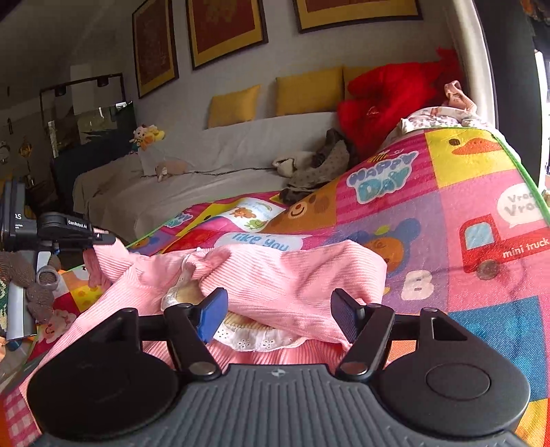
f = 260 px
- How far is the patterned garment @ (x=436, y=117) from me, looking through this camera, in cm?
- The depth is 56.0cm.
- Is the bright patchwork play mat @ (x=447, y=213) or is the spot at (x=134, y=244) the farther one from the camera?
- I'd go with the spot at (x=134, y=244).
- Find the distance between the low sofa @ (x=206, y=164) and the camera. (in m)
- 1.544m, roughly.
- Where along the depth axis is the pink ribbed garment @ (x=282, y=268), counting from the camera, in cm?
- The depth is 27.8cm.
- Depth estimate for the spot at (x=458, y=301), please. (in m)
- Looks like 0.193m.
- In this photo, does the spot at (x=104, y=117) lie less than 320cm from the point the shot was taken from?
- yep
